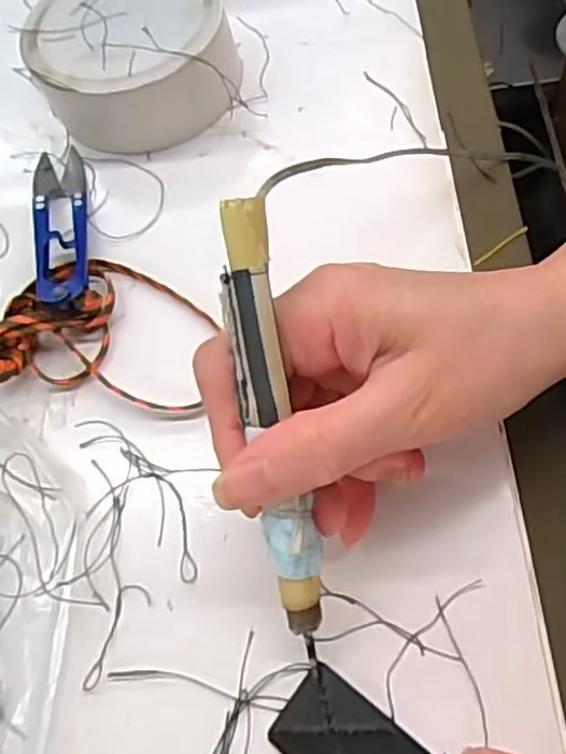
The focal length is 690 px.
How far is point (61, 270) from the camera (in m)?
0.284
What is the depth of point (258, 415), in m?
0.191
